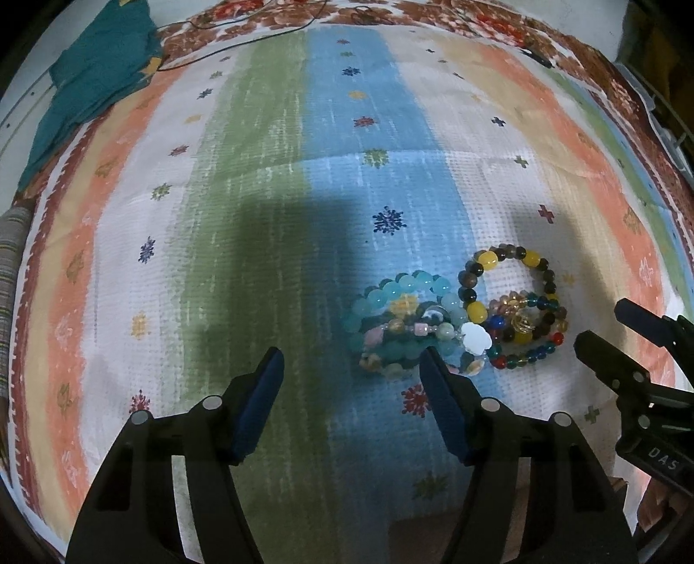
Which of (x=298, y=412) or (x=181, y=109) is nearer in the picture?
(x=298, y=412)

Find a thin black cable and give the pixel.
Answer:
[247,42]

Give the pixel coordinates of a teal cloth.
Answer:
[95, 82]

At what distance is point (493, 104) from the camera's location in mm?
234

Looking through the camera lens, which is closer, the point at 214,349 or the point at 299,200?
the point at 214,349

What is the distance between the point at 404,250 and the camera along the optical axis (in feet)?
0.560

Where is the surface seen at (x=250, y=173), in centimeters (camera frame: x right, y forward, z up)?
(-8.2, 19.1, 9.1)

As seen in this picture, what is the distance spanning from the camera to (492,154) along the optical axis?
0.200m

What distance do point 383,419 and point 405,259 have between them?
0.099m

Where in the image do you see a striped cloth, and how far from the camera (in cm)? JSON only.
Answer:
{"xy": [260, 216], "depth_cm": 17.8}

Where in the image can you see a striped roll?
(11, 260)

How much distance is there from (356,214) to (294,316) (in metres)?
0.080

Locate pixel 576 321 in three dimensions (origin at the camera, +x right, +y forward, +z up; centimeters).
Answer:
(17.6, 15.2, -2.7)

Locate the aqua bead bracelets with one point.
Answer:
(403, 326)

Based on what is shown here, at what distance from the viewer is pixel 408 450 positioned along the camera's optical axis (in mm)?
130

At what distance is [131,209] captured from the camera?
178 mm

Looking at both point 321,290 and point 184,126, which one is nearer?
point 321,290

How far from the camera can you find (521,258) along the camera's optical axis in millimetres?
166

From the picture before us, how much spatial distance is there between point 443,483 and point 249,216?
220 mm

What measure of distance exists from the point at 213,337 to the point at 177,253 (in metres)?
0.072

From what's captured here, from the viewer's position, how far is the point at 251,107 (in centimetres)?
22.3

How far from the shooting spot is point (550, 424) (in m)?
0.061
